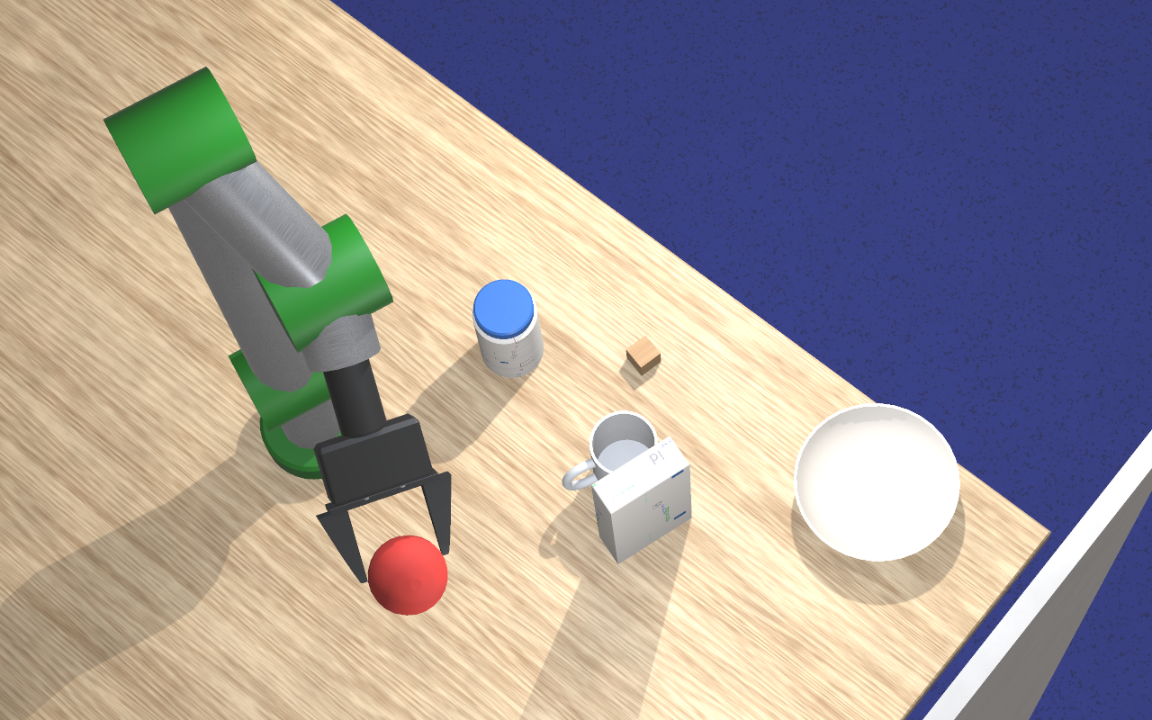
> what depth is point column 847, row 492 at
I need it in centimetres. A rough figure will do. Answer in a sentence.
Measured from the camera, point column 847, row 492 is 263 cm away.
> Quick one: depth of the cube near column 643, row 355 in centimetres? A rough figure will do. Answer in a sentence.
From where the picture was taken, the cube near column 643, row 355 is about 267 cm away.
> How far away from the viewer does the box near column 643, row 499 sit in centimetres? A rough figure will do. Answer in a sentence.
From the lens, the box near column 643, row 499 is about 247 cm away.
